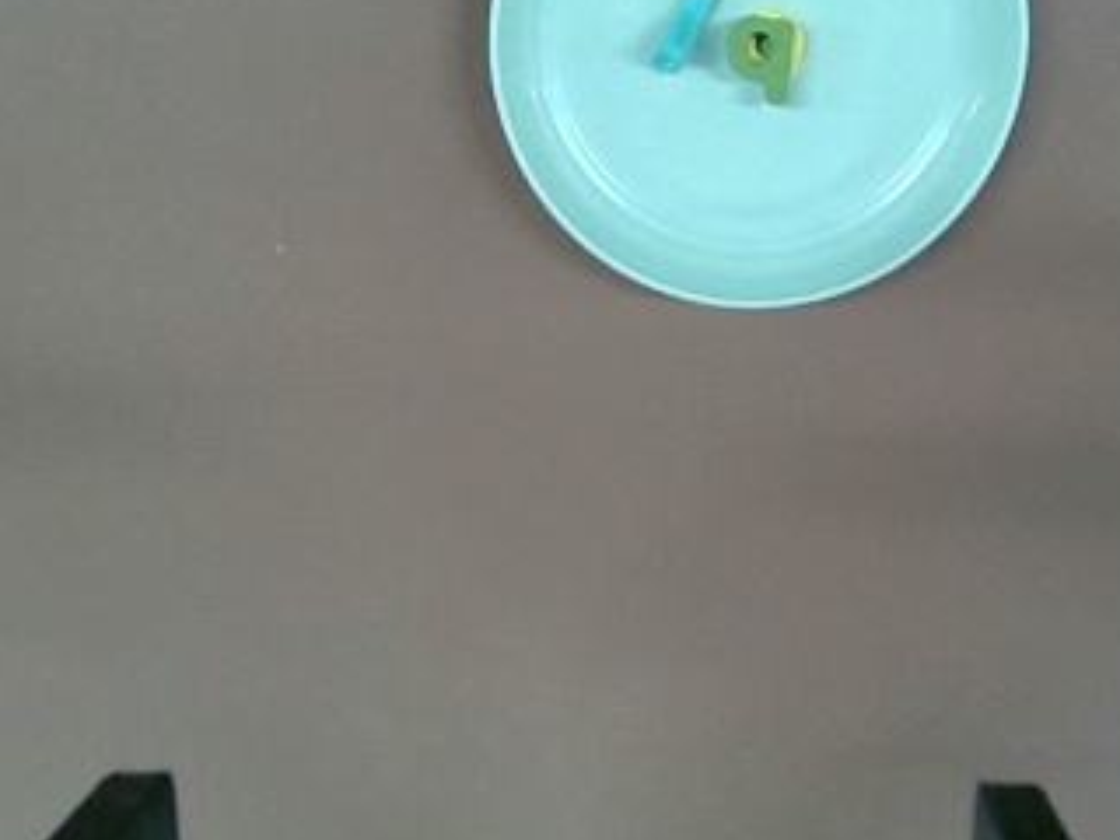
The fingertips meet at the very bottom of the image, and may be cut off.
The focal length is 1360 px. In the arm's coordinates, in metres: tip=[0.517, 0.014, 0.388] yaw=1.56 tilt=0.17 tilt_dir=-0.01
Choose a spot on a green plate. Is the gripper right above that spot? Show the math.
Green plate: at (866, 159)
Spot straight below the gripper: (639, 197)
Offset right in the image ≈ 0.089 m
Offset up in the image ≈ 0.014 m
Image right, in the arm's axes = (cos(yaw), sin(yaw)) = (cos(1.56), sin(1.56)) = (0.011, 1.000)
Image up, in the arm's axes = (-sin(yaw), cos(yaw)) = (-1.000, 0.011)
Move = offset right · image right + offset up · image up = 0.089 · (0.011, 1.000) + 0.014 · (-1.000, 0.011) = (-0.013, 0.089) m
New position = tip + move = (0.517, 0.014) + (-0.013, 0.089) = (0.504, 0.103) m
Distance to move = √((-0.013)² + 0.089²) = 0.090 m
Lined up (within 0.02 m)? 0.090 ≥ 0.02, so no
